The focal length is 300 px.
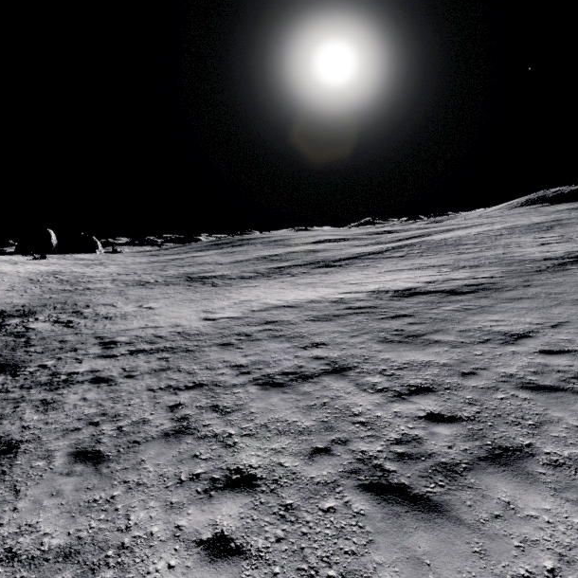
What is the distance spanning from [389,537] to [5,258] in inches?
3439

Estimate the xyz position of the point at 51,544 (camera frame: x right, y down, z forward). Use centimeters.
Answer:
(-329, 354, 422)

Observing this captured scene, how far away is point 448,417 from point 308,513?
10.3 feet

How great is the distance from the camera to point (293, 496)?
172 inches

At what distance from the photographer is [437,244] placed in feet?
98.6

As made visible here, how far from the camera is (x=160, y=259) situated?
71758mm

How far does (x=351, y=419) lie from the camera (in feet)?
19.5

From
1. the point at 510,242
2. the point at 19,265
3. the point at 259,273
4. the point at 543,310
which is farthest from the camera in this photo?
the point at 19,265

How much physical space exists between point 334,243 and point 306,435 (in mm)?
54573

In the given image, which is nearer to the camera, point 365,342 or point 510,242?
point 365,342

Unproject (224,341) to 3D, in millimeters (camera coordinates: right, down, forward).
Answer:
(-2574, 2103, 12057)

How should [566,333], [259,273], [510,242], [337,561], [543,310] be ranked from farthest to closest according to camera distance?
[259,273] → [510,242] → [543,310] → [566,333] → [337,561]

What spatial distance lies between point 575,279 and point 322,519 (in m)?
14.6

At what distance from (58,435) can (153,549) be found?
4.66 metres

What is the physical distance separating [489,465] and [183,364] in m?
8.75

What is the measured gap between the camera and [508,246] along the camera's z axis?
2250 cm

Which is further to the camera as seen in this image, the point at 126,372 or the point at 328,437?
the point at 126,372

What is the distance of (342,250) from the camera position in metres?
45.1

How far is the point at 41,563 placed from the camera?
396cm

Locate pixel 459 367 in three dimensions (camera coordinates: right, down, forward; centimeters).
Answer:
(417, 192, 736)

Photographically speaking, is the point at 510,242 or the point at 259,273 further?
the point at 259,273

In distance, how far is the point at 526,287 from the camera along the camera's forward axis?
503 inches

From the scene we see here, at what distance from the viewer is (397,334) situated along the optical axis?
33.7 ft
